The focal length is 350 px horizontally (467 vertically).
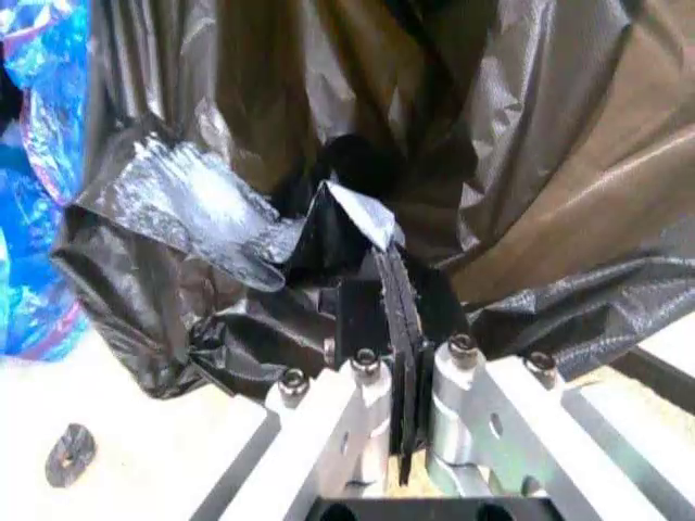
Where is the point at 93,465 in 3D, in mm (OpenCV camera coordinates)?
(-356, 218, 501)

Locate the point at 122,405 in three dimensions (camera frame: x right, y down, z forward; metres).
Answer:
(-0.340, 0.165, 0.539)

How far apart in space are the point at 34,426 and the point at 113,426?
0.121 m

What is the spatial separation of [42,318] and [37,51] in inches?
11.79

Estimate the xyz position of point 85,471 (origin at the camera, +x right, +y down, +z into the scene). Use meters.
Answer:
(-0.366, 0.224, 0.497)

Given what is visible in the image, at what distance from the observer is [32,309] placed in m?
0.543

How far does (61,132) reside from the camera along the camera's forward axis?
54.4cm

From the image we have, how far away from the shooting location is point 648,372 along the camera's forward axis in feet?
1.595

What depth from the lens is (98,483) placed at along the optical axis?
0.490 m

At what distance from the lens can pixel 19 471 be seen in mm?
499

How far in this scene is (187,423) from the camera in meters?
0.525

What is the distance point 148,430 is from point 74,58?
0.429 metres

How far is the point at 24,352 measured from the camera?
550 millimetres

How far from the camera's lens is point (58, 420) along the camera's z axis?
20.90 inches

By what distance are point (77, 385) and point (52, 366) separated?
6.0 centimetres

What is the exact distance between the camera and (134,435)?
0.518m
